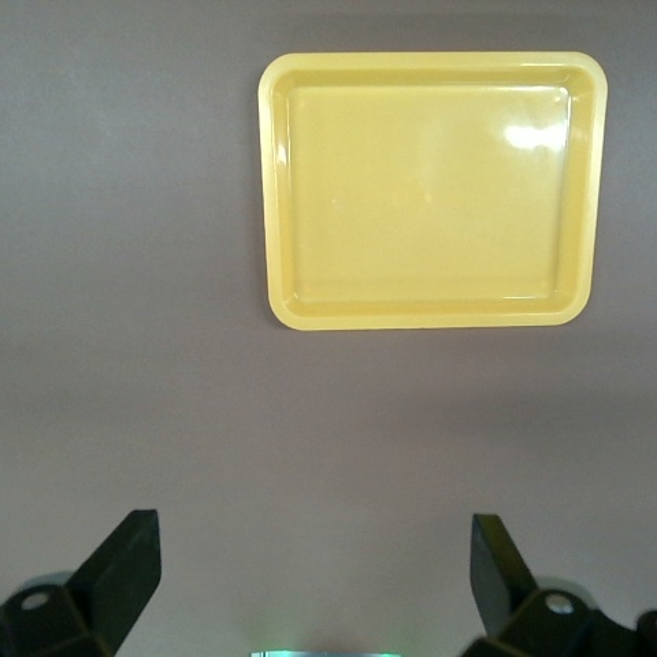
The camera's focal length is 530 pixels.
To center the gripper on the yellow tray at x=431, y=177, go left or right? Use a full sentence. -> Horizontally, the yellow tray at x=431, y=177 is offset from the gripper to the right.
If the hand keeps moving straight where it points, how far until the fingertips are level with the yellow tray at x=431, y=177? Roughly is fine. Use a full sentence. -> The approach depth from the fingertips to the yellow tray at x=431, y=177 is about 16 inches.
